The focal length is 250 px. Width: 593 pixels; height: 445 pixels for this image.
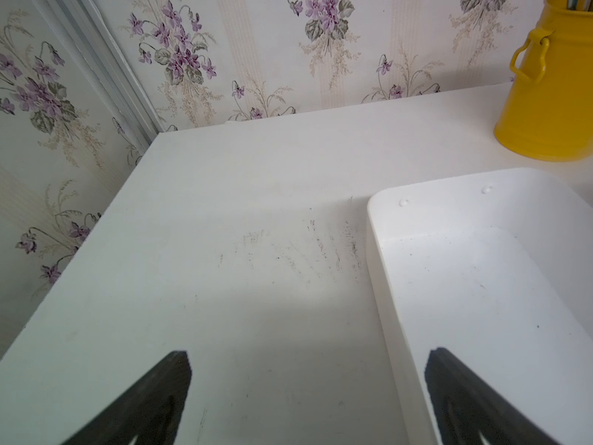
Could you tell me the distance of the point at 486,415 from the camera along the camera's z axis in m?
0.062

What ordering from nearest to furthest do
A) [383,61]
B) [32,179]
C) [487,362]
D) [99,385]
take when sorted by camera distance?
[487,362]
[99,385]
[32,179]
[383,61]

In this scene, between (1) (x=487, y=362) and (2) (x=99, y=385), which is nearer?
(1) (x=487, y=362)

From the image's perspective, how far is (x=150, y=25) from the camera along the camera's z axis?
0.363 m

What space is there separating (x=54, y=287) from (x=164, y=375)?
263mm

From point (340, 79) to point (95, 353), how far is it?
0.428 metres

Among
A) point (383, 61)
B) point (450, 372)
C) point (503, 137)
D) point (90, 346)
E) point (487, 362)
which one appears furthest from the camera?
point (383, 61)

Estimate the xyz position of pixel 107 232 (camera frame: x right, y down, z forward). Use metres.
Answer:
(-0.216, 0.010, 0.298)

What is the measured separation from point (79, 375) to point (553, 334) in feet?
1.087

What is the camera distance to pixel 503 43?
350mm

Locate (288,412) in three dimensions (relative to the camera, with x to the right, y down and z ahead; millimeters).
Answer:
(-4, 109, 155)

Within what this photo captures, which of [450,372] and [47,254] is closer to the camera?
[450,372]

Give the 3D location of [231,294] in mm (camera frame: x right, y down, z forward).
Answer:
(-55, 57, 216)

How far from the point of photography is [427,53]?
0.363m

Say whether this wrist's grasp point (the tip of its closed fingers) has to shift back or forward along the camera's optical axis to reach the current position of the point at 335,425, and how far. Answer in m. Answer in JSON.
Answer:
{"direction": "forward", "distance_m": 0.050}

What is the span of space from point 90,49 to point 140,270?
1.047 ft

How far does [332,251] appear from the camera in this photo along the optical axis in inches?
8.76

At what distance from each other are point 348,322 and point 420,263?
7.4 centimetres

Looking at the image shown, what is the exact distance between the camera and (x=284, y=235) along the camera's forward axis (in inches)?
9.65

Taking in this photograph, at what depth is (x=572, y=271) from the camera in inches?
5.95

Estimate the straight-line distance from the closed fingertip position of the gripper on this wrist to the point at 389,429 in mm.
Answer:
89

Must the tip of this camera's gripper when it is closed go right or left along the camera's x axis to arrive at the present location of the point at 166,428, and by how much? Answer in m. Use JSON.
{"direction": "left", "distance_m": 0.048}

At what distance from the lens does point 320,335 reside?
180 mm

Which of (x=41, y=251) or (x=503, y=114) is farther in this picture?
(x=41, y=251)

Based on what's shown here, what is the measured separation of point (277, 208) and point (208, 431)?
0.588 feet

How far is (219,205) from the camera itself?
0.962 feet

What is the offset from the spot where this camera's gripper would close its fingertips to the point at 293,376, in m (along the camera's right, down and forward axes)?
(-0.006, 0.046, 0.071)
